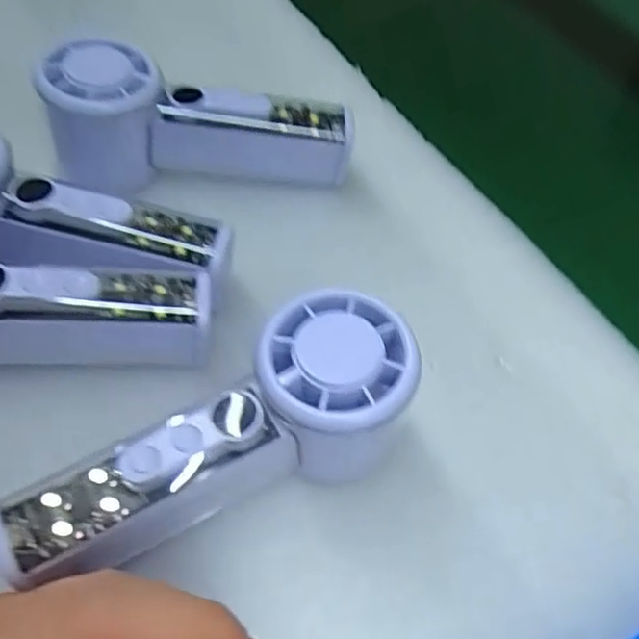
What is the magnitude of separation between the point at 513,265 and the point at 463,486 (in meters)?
0.134

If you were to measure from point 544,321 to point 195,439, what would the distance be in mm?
189

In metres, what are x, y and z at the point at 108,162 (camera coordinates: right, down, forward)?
(-0.108, -0.081, 0.350)

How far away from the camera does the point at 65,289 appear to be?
0.874 feet

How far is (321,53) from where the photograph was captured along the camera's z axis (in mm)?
505

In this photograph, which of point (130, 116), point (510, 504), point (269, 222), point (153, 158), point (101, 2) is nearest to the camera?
point (510, 504)

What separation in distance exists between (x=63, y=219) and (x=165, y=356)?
7.3cm

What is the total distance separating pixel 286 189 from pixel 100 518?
20.5 centimetres

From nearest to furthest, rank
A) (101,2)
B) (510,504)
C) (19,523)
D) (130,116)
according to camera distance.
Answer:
(19,523) → (510,504) → (130,116) → (101,2)

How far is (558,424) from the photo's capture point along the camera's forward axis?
11.73 inches

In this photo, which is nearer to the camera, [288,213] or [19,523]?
[19,523]

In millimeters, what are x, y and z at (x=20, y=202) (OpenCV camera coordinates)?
(-125, -49, 285)

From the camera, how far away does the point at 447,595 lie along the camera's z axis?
9.90 inches

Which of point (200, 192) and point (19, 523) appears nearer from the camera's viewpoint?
point (19, 523)

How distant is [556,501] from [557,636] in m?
0.051

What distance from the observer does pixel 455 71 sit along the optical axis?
886mm

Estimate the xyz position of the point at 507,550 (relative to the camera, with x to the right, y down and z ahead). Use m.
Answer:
(0.073, 0.090, 0.265)

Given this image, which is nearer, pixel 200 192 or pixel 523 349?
pixel 523 349

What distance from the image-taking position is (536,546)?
268 mm

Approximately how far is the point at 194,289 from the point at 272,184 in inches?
4.23

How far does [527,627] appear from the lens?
9.91 inches

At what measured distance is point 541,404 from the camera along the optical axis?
0.302 m

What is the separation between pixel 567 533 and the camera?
0.895 feet
